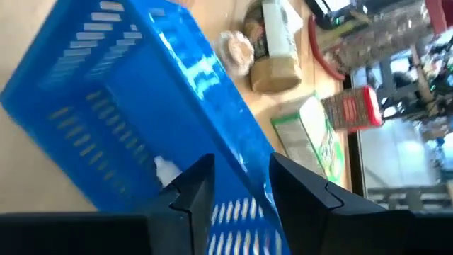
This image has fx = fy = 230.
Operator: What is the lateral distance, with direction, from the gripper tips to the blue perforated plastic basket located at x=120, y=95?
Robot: Roughly 0.083 m to the left for the blue perforated plastic basket located at x=120, y=95.
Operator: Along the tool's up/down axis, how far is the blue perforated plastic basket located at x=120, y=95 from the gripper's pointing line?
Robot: Move 0.020 m up.
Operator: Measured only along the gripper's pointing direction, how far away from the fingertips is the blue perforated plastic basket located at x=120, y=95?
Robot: About 0.060 m along the axis.
